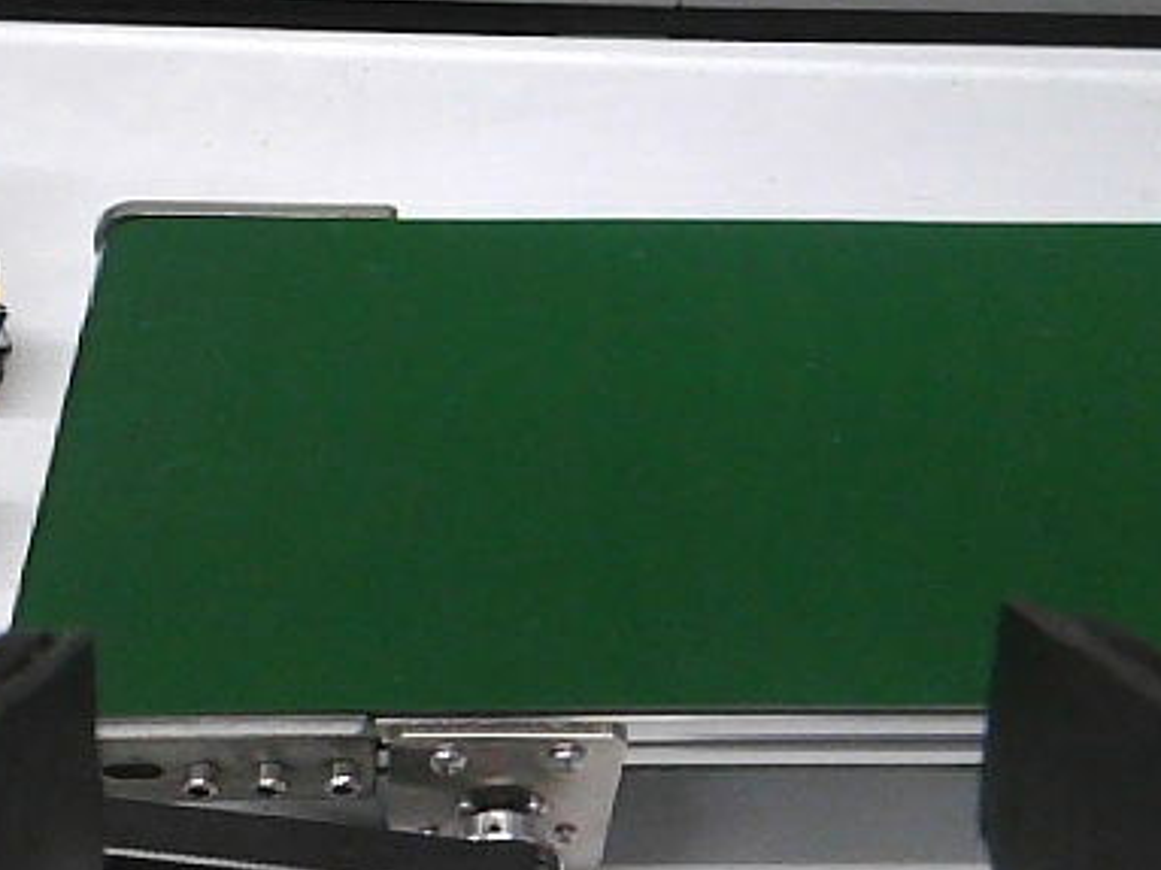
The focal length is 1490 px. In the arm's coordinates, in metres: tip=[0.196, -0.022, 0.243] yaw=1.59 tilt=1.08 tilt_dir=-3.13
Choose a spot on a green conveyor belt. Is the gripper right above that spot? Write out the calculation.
Green conveyor belt: at (389, 465)
Where the gripper would land: below the image
Offset right in the image ~ -0.027 m
Offset up in the image ~ 0.164 m
Image right, in the arm's axes = (cos(yaw), sin(yaw)) = (cos(1.59), sin(1.59)) = (-0.019, 1.000)
Image up, in the arm's axes = (-sin(yaw), cos(yaw)) = (-1.000, -0.019)
Move = offset right * image right + offset up * image up = -0.027 * (-0.019, 1.000) + 0.164 * (-1.000, -0.019) = (-0.163, -0.030) m
Goal = tip + move = (0.196, -0.022) + (-0.163, -0.030) = (0.033, -0.052) m
Length of the move = sqrt((-0.163)**2 + (-0.030)**2) = 0.166 m
Lined up (within 0.02 m)? 0.166 >= 0.02, so no
